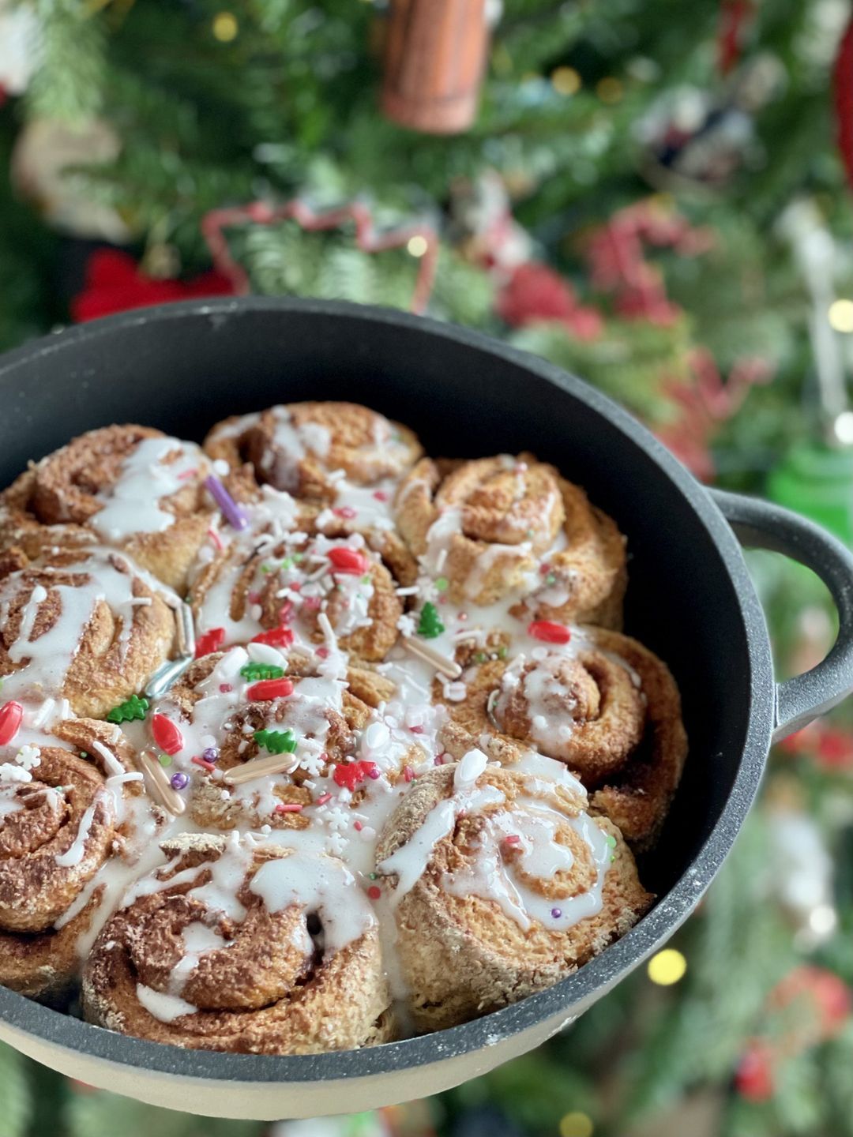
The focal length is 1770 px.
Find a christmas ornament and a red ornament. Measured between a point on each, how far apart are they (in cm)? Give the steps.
Christmas ornament: at (315, 223), depth ≈ 69.5 cm
Red ornament: at (134, 287), depth ≈ 73.1 cm
Gap in the image plane ≈ 7.9 cm
Depth gap = 73.1 − 69.5 = 3.6 cm
Total distance = √(gap in the image plane² + depth gap²) = √(7.9² + 3.6²) = 8.7 cm
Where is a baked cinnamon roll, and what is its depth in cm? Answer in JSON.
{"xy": [242, 955], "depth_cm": 49.5}
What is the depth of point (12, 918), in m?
0.505
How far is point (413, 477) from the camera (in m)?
0.597
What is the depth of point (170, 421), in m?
0.626
